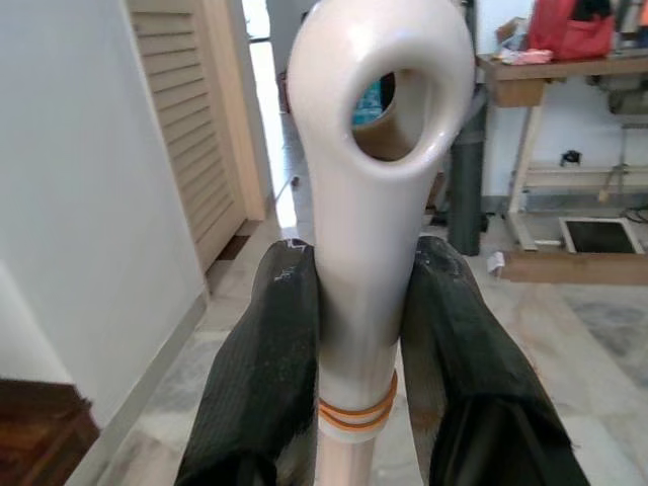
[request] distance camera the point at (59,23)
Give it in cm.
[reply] 76.7
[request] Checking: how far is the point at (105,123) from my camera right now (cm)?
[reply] 86.6
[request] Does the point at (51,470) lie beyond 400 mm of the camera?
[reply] yes
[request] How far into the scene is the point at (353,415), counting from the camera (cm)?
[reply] 10.5
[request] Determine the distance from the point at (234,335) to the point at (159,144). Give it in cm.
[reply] 110.5
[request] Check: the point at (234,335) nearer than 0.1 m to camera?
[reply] yes
